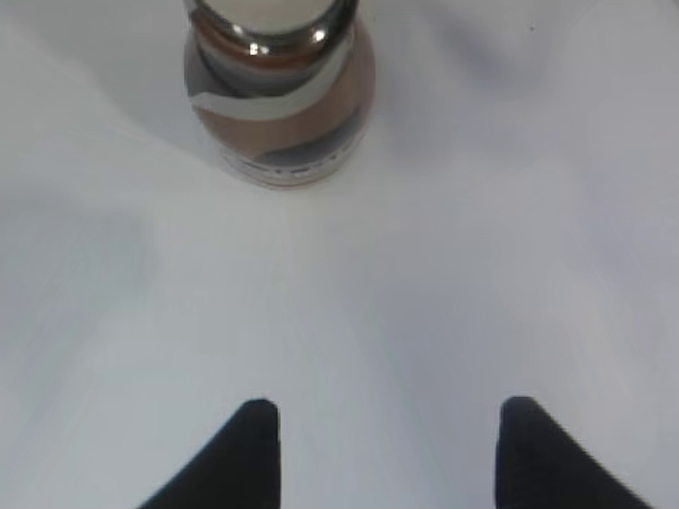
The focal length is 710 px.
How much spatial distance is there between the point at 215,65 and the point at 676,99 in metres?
0.216

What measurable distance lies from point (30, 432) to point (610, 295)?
240mm

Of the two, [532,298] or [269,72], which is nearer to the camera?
[269,72]

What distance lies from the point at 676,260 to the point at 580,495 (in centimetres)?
24.3

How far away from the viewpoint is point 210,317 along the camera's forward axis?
0.287m

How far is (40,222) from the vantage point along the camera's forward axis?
285mm

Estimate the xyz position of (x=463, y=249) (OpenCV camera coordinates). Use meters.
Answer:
(0.052, -0.002, 0.293)

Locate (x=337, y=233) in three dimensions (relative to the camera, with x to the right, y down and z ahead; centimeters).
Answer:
(-0.1, -0.9, 29.1)

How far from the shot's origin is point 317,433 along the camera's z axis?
0.941 feet

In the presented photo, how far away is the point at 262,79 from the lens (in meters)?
0.169

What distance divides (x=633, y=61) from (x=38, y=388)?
0.278m

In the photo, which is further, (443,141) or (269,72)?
(443,141)

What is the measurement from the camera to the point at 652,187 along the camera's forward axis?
11.72 inches

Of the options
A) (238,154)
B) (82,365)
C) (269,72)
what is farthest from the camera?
(82,365)

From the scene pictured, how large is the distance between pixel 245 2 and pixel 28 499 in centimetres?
22.7

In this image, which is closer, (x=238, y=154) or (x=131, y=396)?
(x=238, y=154)

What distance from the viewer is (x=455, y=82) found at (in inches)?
11.64

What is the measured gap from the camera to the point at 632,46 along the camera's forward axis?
0.984 feet

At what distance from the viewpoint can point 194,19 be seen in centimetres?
15.5

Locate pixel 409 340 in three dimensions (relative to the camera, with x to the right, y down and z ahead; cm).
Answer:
(2.9, 3.5, 29.0)

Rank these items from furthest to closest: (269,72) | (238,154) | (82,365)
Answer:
(82,365)
(238,154)
(269,72)

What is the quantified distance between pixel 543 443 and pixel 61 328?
0.231 meters

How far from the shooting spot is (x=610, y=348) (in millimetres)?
294
